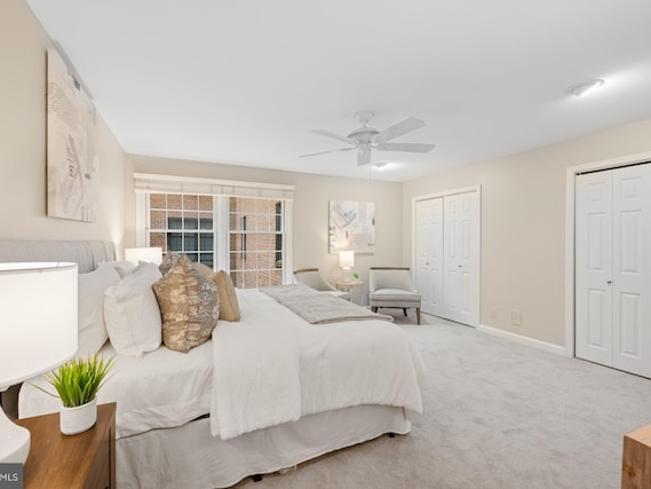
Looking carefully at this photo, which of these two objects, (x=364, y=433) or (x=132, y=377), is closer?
(x=132, y=377)

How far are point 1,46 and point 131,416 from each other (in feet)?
5.66

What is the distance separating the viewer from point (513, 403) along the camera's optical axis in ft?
8.42

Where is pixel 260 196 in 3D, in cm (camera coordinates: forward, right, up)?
(481, -102, 74)

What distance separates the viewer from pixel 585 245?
3550mm

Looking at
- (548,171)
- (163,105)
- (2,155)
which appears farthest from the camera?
(548,171)

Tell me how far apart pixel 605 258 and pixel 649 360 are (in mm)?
992

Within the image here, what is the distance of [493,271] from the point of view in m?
4.46

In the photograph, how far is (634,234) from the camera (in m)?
3.21

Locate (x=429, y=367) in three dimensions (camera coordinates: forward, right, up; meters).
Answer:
(3.25, 1.05, -1.24)

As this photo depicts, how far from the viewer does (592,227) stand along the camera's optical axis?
11.5 feet

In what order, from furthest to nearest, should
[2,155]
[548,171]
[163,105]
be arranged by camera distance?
[548,171] > [163,105] > [2,155]

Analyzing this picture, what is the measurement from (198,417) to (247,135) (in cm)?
278

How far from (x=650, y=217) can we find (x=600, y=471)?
8.14ft

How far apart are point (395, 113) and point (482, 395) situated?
2527 millimetres

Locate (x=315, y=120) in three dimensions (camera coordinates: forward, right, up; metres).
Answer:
(3.00, -0.11, 1.18)

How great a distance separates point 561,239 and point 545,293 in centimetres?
66

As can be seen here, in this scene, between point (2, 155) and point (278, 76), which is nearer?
point (2, 155)

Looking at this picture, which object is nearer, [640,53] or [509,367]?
[640,53]

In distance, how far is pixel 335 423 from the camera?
1.89m

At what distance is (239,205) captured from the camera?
4.78m

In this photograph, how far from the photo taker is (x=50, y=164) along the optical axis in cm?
170

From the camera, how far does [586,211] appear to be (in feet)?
11.6
